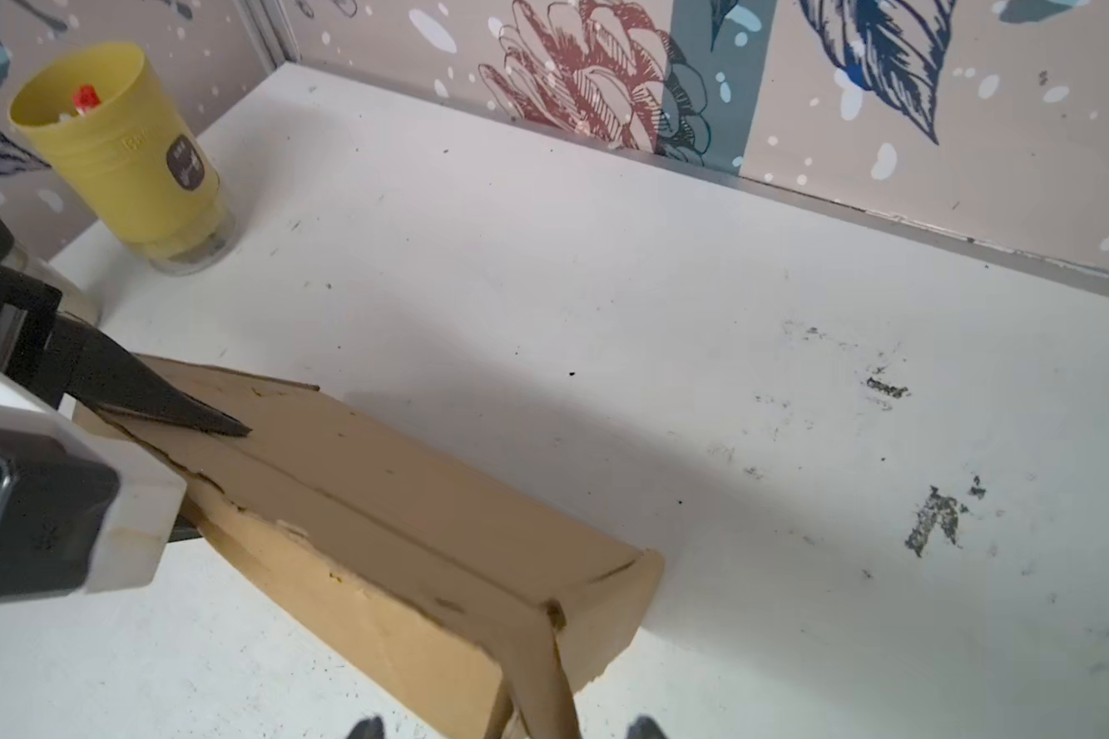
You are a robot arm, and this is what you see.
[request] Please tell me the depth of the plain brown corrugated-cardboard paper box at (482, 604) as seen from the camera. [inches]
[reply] It's roughly 6.5 inches from the lens.
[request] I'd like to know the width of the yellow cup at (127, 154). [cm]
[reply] Best guess: 10.5 centimetres.
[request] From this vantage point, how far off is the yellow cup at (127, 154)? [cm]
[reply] The depth is 45.9 centimetres.
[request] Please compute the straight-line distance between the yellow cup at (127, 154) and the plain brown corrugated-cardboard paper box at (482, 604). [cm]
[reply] They're about 49.5 centimetres apart.
